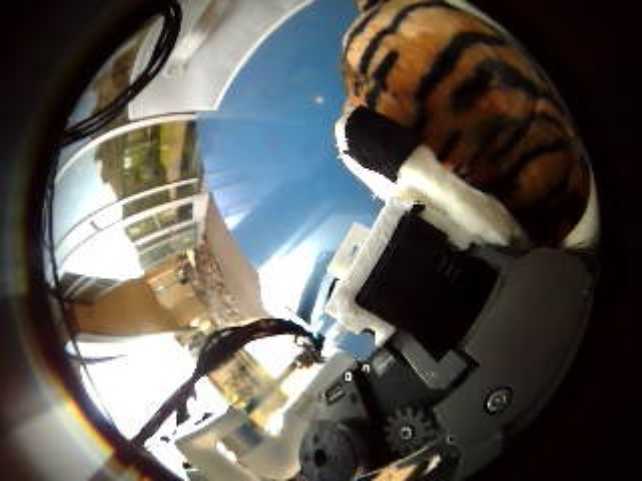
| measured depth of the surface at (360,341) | 6.8 inches |
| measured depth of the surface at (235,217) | 10.0 inches |
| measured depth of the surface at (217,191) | 10.7 inches |
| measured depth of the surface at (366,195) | 4.3 inches |
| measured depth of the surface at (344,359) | 9.9 inches |
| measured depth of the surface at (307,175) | 5.2 inches |
